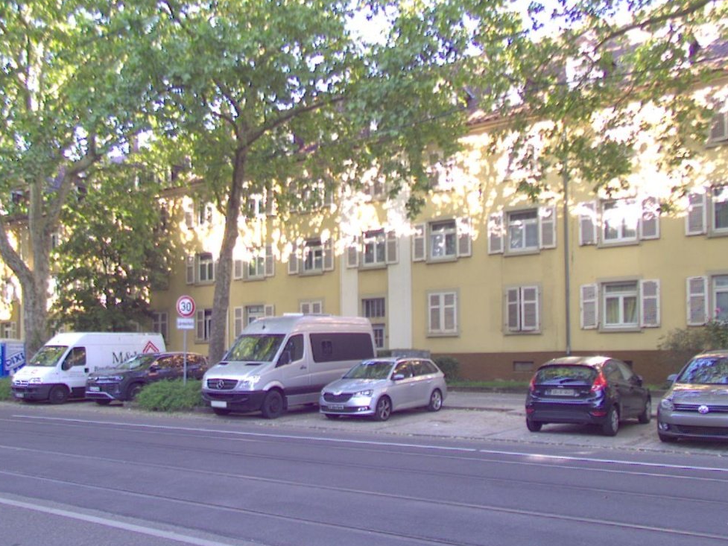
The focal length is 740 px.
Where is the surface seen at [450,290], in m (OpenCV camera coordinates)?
(3.43, 0.69, 30.56)

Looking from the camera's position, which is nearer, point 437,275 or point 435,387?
point 435,387

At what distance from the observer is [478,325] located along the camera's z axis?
29773mm

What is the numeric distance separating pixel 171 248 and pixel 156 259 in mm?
3127

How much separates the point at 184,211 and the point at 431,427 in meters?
26.1

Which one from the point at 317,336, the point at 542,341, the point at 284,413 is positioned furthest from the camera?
the point at 542,341

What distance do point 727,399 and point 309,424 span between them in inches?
343

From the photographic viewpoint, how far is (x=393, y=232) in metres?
32.0

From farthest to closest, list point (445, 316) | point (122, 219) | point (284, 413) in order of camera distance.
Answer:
1. point (122, 219)
2. point (445, 316)
3. point (284, 413)

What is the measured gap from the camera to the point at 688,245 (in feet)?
85.2

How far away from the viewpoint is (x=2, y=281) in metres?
48.2

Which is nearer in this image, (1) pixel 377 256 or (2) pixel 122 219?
(1) pixel 377 256

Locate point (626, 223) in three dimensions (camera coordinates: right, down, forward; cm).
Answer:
(919, -163, 2762)

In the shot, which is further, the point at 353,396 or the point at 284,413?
the point at 284,413

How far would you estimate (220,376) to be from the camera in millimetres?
18076

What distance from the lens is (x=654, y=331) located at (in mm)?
26232

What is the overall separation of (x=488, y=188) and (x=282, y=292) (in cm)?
1095

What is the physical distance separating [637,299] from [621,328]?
1092mm

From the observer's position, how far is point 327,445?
1195cm

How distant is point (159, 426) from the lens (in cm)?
1595

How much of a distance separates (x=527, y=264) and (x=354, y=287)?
25.5ft

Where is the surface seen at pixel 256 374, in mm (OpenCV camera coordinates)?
(-2615, 2383, 17782)

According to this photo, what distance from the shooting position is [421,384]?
62.1 ft
